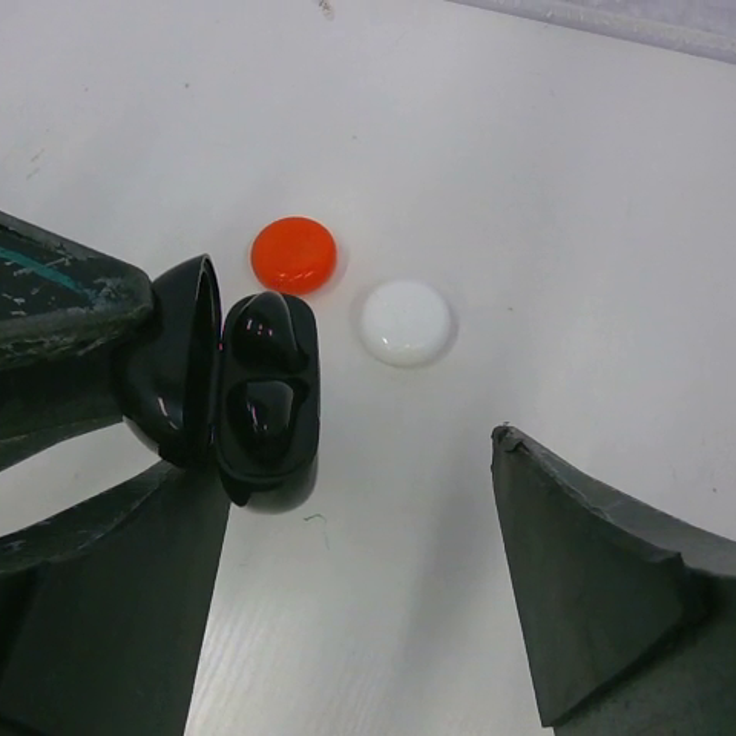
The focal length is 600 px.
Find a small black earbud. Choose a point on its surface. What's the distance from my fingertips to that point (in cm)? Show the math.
Where the fingertips would meet: pixel (362, 437), depth: about 14.9 cm
Small black earbud: pixel (262, 341), depth: about 11.5 cm
Ahead = object depth - fingertip depth = 11.5 - 14.9 = -3.4 cm
Right of the fingertips: about -1.9 cm
Down from the fingertips: about -2.2 cm
Total distance = sqrt(ahead^2 + right^2 + down^2) = sqrt((-3.4)^2 + (-1.9)^2 + (-2.2)^2) = 4.5 cm
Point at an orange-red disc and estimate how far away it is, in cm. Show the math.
Position in the image: (293, 256)
Edges: (253, 245), (335, 265)
Apparent size = sqrt((335 - 253)^2 + (265 - 245)^2) = 84 px
Real size: about 4.8 cm
Depth = focal length * real size / apparent size = 600 * 4.8 / 84 = 34.3 cm
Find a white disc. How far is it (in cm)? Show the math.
Position in the image: (405, 325)
Edges: (361, 323), (451, 323)
Apparent size = 451 - 361 = 90 px
Real size: about 4.8 cm
Depth = focal length * real size / apparent size = 600 * 4.8 / 90 = 32.0 cm
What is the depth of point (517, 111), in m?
0.398
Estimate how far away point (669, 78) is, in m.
0.406
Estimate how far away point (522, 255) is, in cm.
35.0
